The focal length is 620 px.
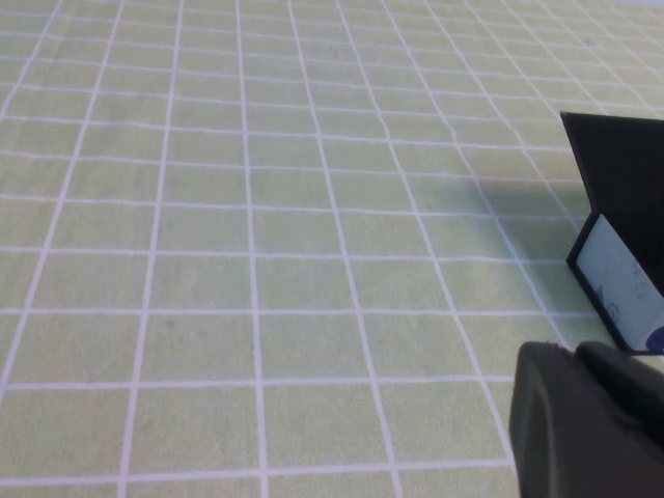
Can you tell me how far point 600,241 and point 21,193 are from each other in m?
0.298

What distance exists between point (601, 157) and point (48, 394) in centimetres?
28.9

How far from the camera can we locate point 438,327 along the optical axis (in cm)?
29.5

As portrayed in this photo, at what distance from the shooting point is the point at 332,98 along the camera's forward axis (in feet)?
1.509

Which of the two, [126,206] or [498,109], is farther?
[498,109]

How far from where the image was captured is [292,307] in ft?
0.958

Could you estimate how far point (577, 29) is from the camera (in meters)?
0.649

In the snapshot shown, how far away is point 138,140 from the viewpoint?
0.381m

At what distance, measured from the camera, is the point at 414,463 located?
239 millimetres

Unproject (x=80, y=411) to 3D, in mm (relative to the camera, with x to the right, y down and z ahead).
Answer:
(-93, 57, 236)

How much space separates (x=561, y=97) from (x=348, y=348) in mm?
345

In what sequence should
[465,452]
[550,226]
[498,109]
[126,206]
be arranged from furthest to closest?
[498,109]
[550,226]
[126,206]
[465,452]

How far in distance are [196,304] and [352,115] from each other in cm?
21.4

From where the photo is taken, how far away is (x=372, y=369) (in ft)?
0.886

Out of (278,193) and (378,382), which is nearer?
(378,382)

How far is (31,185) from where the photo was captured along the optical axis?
33.5 cm

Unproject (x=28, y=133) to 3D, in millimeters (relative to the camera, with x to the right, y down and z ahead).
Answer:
(-176, -73, 371)
